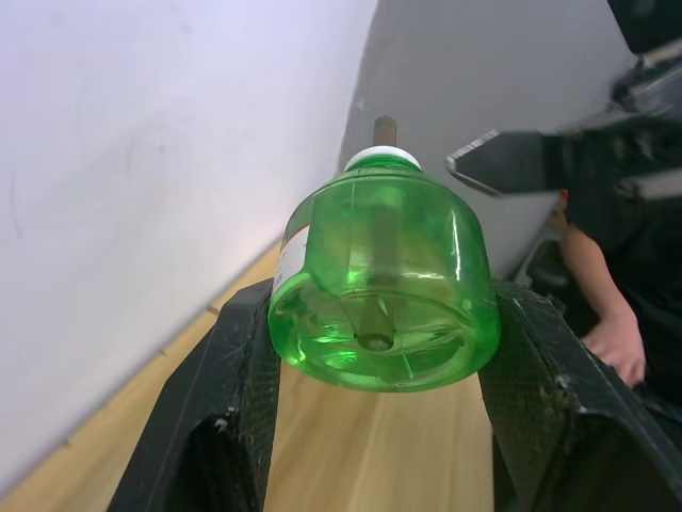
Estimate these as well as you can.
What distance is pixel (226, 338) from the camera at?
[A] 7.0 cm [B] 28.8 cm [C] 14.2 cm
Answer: A
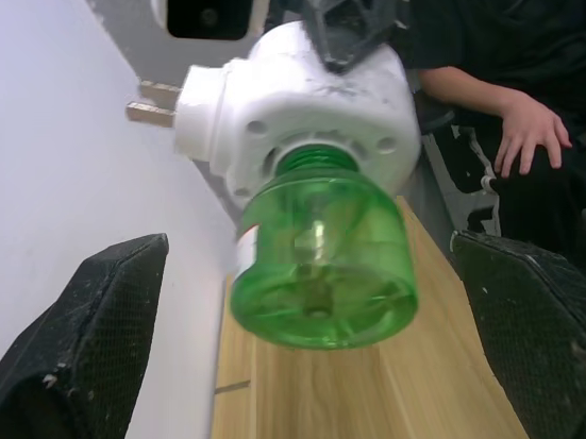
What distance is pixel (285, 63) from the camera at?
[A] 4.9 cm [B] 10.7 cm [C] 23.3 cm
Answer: B
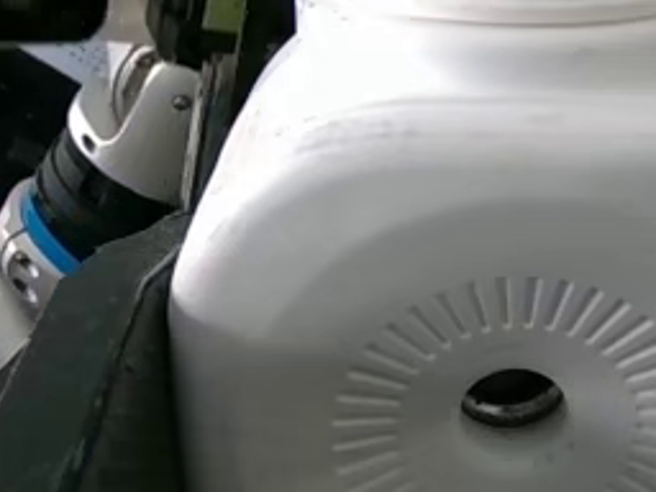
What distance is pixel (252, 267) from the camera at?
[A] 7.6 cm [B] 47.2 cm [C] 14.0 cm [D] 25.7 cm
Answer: A
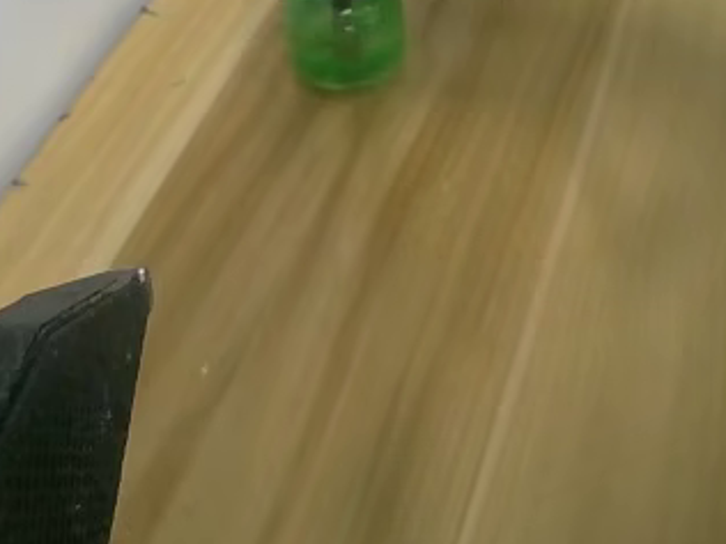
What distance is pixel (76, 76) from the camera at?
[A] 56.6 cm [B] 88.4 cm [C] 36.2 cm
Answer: C
